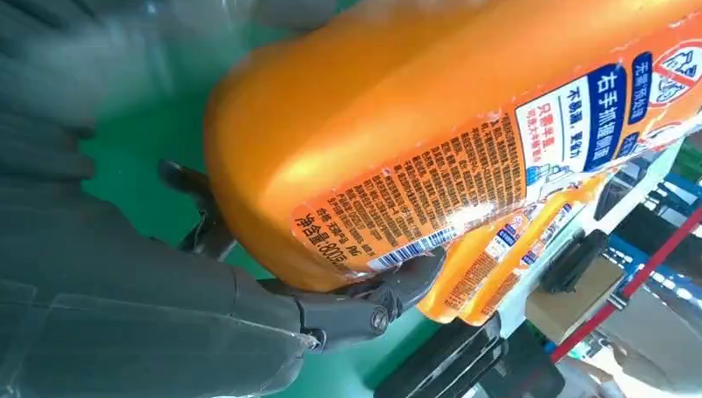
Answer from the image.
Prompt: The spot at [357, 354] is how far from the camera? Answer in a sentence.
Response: Along the camera's viewing axis, the spot at [357, 354] is 467 mm out.

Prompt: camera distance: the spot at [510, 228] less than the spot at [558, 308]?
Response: yep

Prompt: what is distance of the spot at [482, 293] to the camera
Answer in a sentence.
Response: By my estimate, the spot at [482, 293] is 403 mm from the camera.

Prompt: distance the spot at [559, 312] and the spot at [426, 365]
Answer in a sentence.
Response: In the real scene, the spot at [559, 312] and the spot at [426, 365] are separated by 495 mm, point to point.

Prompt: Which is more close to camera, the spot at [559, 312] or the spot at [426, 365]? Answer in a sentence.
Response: Of the two, the spot at [559, 312] and the spot at [426, 365], the one nearest the camera is the spot at [426, 365].

